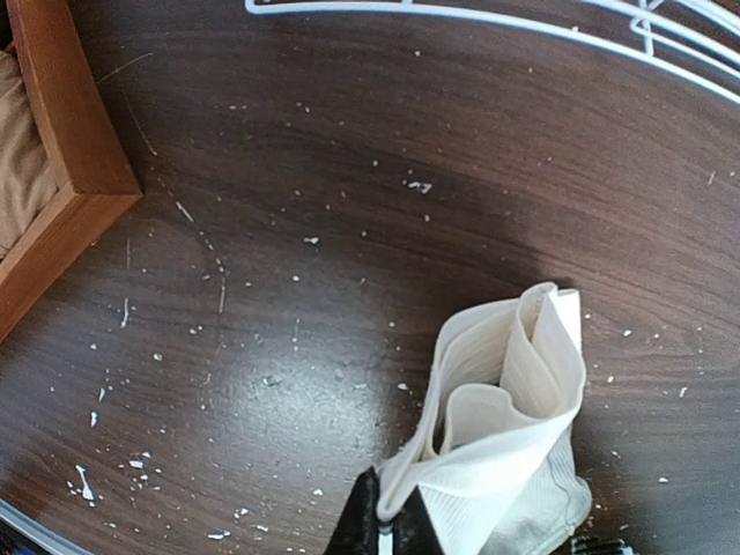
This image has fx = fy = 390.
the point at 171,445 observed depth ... 18 cm.
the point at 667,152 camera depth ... 15 cm.
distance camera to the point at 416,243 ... 16 cm.
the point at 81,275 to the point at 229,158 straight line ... 11 cm.
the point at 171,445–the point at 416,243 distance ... 17 cm.
